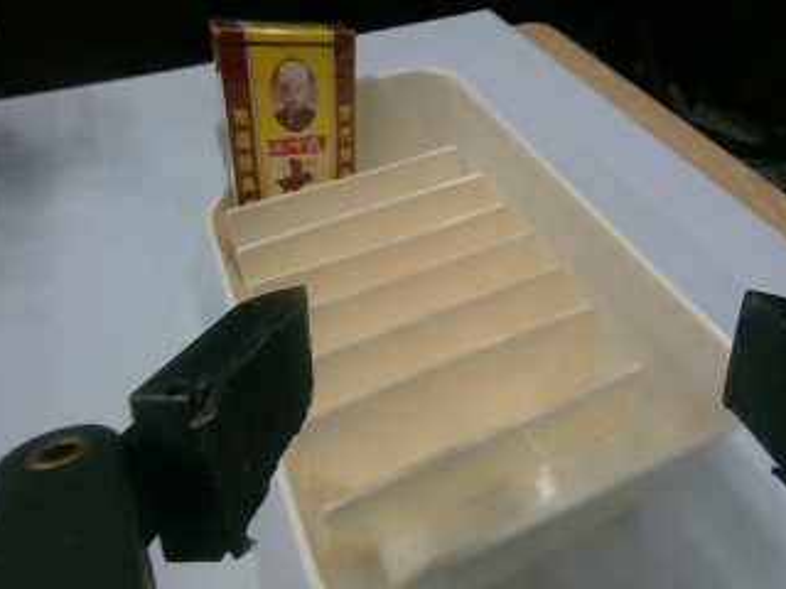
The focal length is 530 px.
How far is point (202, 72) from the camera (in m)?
0.46
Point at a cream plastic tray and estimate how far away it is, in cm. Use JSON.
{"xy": [521, 361], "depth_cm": 21.1}
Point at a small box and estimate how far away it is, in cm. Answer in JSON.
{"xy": [283, 62], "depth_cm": 22.8}
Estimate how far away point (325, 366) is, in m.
0.20
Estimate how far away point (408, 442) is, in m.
0.20
